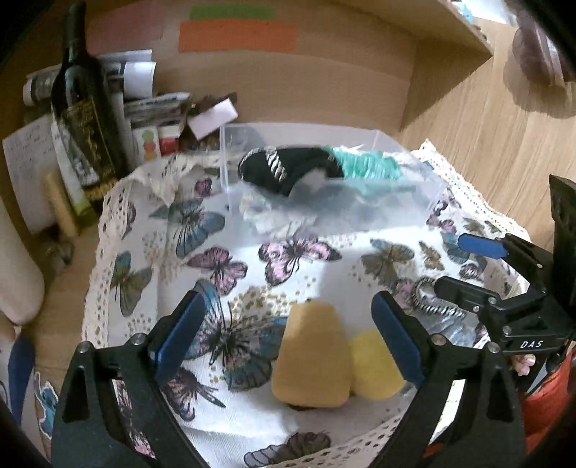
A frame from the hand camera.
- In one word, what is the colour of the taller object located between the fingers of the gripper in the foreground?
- Orange
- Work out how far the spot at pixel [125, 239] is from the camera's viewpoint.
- 18.8 centimetres
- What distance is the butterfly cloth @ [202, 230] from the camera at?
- 21.7 centimetres
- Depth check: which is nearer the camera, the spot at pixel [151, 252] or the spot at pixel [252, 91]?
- the spot at pixel [151, 252]
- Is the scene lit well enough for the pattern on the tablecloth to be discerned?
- Yes, the scene is lit well enough for the pattern to be seen clearly.
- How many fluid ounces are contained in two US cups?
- Two US cups contain 16 US fluid ounces.
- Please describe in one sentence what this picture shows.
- A gripper reaches over a table covered with a butterfly-patterned cloth, with a clear bin of items behind and a second black gripper device at the right.
